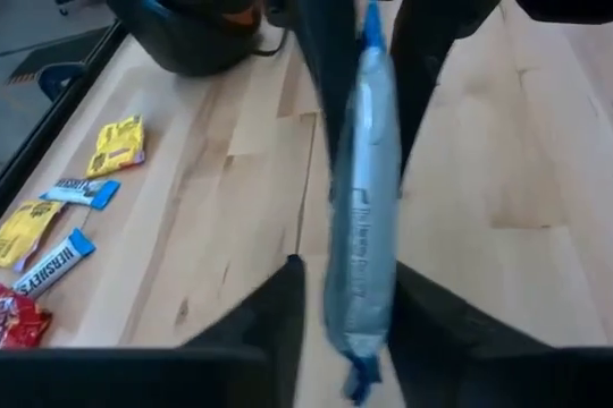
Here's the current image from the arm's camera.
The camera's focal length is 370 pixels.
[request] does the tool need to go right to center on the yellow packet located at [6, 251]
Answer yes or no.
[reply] no
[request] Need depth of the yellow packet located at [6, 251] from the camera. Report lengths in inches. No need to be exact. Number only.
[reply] 14
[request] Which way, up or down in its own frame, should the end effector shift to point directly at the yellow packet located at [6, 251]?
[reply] down
